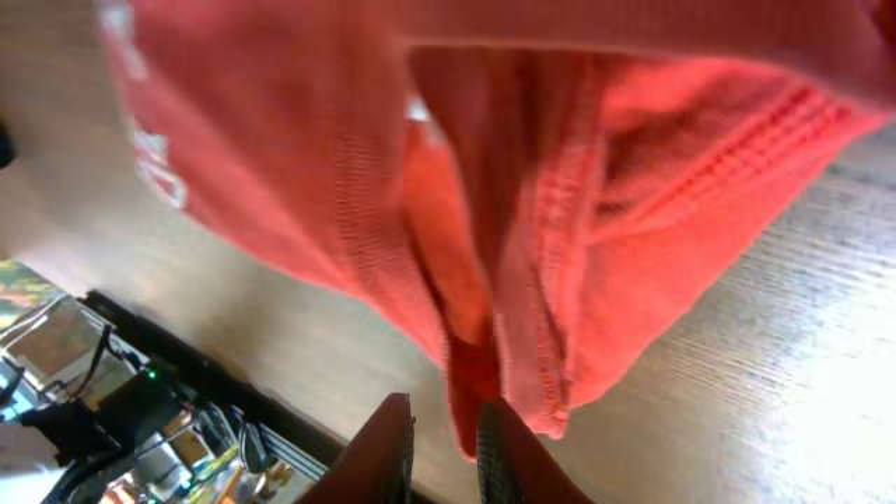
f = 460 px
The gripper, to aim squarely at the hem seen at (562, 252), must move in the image up.
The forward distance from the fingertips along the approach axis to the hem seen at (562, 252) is 58 millimetres.
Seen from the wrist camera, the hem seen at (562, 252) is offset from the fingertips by 37 millimetres to the right.
